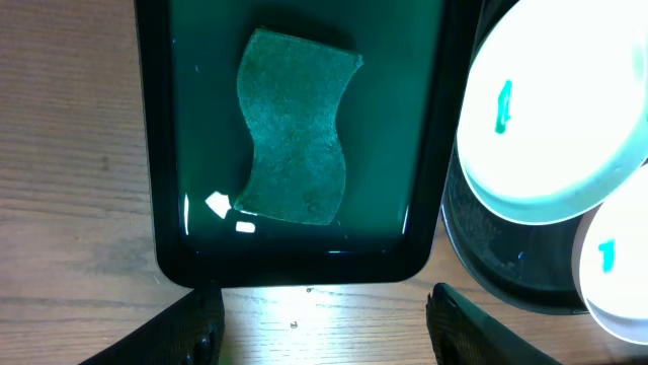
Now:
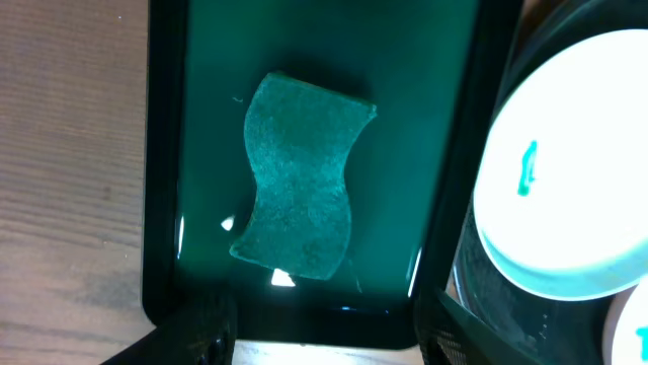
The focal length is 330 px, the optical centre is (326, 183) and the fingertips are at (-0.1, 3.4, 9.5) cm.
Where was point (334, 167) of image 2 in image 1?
[326, 118]
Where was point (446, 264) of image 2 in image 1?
[434, 202]
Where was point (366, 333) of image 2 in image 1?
[366, 270]
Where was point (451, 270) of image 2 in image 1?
[439, 207]
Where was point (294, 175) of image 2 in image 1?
[289, 127]
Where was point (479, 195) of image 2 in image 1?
[461, 135]
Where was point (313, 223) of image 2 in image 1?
[311, 173]
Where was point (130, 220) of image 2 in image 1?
[131, 188]
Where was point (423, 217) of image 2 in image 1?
[411, 161]
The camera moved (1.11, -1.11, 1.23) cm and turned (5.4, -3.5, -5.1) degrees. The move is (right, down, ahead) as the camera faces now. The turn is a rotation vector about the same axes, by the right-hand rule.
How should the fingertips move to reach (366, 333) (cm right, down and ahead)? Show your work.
Same point in image 1: (366, 270)
Lens distortion: small
Without the rotation = (366, 270) rotated by (-5.4, 3.5, 5.1) degrees = (379, 309)
Shift in y = 309 − 333 = -24 px
Pixels from centre = 309 − 183 = 126 px
Depth = (focal length × move down − pixels from centre × move ahead) / shift = (330 × (-1.11) − 126 × 1.23) / (-24) = (-366.3 − 154.98) / (-24) = -521.28 / (-24) = 21.7 cm
Right of the camera = (x − centre x) × depth / focal length = (366 − 326) × 21.7 / 330 = 2.6 cm
Down from the camera = (y − centre y) × depth / focal length = (333 − 183) × 21.7 / 330 = 9.9 cm
Offset = (right, down, depth) − fingertips = (2.6, 9.9, 21.7) − (-0.1, 3.4, 9.5) = (2.7, 6.5, 12.2) cm
If I closed now, would that point be between the fingertips? no
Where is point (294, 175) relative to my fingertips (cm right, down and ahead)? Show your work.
Same point in image 1: (289, 127)
Lens distortion: small
Without the rotation = (289, 127) rotated by (-5.4, 3.5, 5.1) degrees = (313, 157)
Shift in x = 313 − 294 = 19 px
Pixels from centre = 313 − 326 = -13 px
Depth = (focal length × move right − pixels from centre × move ahead) / shift = (330 × 1.11 − (-13) × 1.23) / 19 = (366.3 − (-15.99)) / 19 = 382.29 / 19 = 20.1 cm
Right of the camera = (x − centre x) × depth / focal length = (294 − 326) × 20.1 / 330 = -1.9 cm
Down from the camera = (y − centre y) × depth / focal length = (175 − 183) × 20.1 / 330 = -0.5 cm
Offset = (right, down, depth) − fingertips = (-1.9, -0.5, 20.1) − (-0.1, 3.4, 9.5) = (-1.8, -3.9, 10.6) cm
If I closed now, would that point be between the fingertips? no
